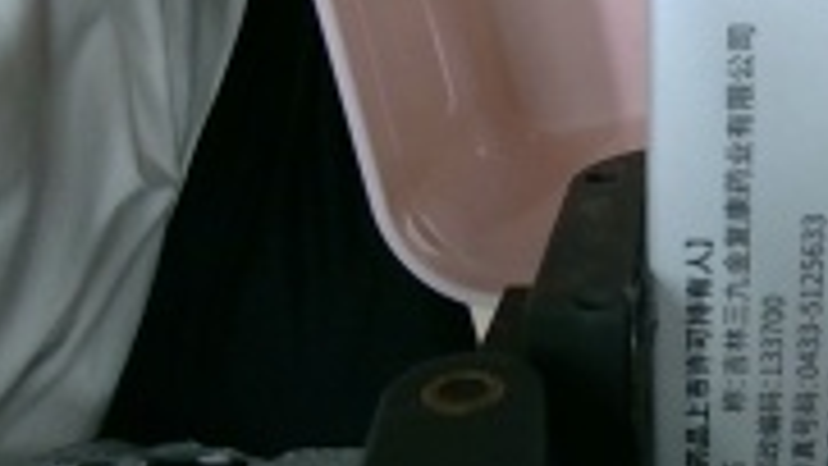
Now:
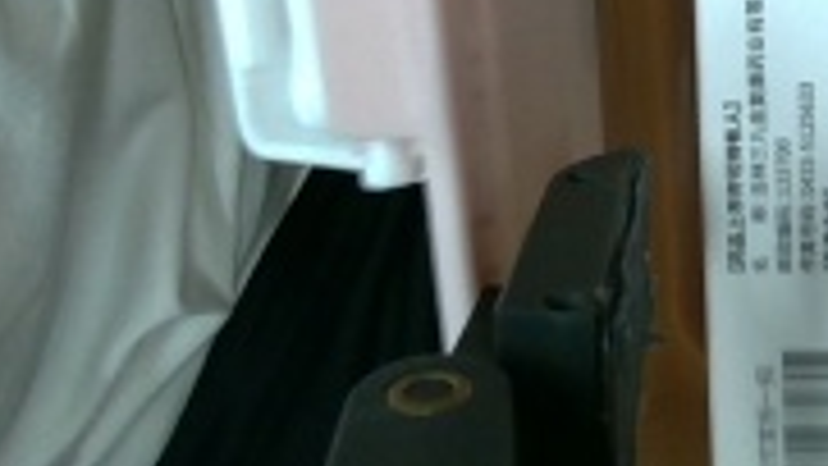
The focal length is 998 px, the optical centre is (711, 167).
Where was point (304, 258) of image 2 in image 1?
[229, 147]
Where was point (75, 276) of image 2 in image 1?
[53, 157]
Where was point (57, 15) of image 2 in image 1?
out of view
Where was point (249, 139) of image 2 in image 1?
out of view
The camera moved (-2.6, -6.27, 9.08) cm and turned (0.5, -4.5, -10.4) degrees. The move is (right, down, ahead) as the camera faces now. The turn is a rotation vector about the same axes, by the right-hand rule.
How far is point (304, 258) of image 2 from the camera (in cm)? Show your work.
Match in image 1: (229, 147)
Lens distortion: small
Without the rotation = (229, 147) rotated by (-0.5, 4.5, 10.4) degrees = (332, 79)
Shift in y = 79 - 258 = -179 px
Pixels from centre = 79 - 167 = -88 px
Depth = (focal length * move down - pixels from centre * move ahead) / shift = (998 * (-6.27) - (-88) * 9.08) / (-179) = (-6257.46 - (-799.04)) / (-179) = -5458.42 / (-179) = 30.5 cm
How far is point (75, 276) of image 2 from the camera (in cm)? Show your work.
Match in image 1: (53, 157)
Lens distortion: small
Without the rotation = (53, 157) rotated by (-0.5, 4.5, 10.4) degrees = (171, 60)
Shift in y = 60 - 276 = -216 px
Pixels from centre = 60 - 167 = -107 px
Depth = (focal length * move down - pixels from centre * move ahead) / shift = (998 * (-6.27) - (-107) * 9.08) / (-216) = (-6257.46 - (-971.56)) / (-216) = -5285.9 / (-216) = 24.5 cm
